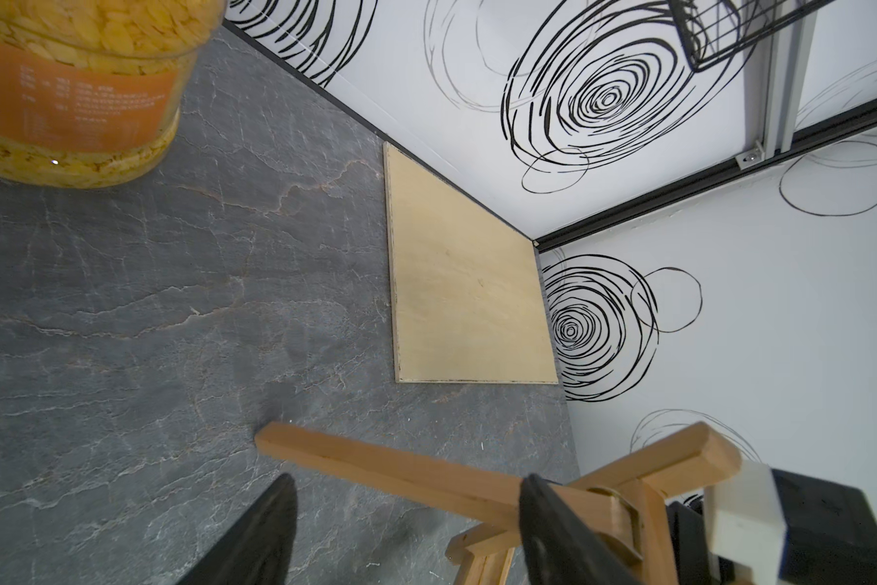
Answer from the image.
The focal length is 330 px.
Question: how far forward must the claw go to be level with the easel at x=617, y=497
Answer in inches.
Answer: Approximately 1.2 in.

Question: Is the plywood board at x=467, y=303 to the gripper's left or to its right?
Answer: Confirmed: right.

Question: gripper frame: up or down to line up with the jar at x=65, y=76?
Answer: In the end effector's frame, the vertical direction toward the jar at x=65, y=76 is up.

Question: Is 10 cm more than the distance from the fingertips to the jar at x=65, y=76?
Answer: Nope

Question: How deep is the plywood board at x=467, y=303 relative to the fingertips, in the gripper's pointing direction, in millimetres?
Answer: Around 375 mm to go.

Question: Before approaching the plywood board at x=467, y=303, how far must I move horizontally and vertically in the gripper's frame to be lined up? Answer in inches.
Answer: Go 3.4 in to the right and 5.6 in down.

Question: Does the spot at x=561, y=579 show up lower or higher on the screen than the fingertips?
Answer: In the picture, the spot at x=561, y=579 appears lower than the fingertips.

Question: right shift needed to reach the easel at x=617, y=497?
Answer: Yep

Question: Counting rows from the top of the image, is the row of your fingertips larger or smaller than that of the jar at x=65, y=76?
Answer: The row number is larger for the fingertips.

